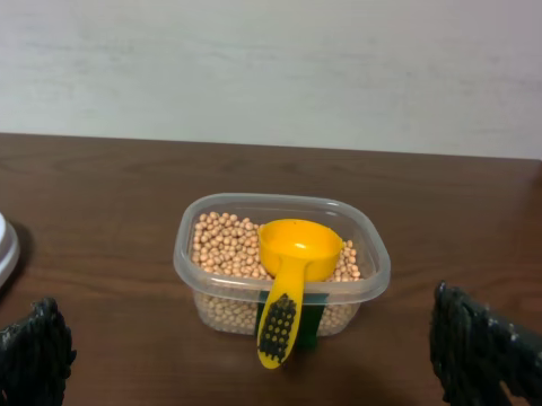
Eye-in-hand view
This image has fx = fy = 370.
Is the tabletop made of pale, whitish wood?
No, it's dark brown.

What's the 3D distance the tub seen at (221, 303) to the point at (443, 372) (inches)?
7.7

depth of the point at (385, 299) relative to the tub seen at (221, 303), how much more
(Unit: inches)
3.4

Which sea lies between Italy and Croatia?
The Adriatic Sea

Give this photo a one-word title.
Scoop

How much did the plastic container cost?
I can't tell its price from a photo.

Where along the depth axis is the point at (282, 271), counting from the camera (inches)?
9.8

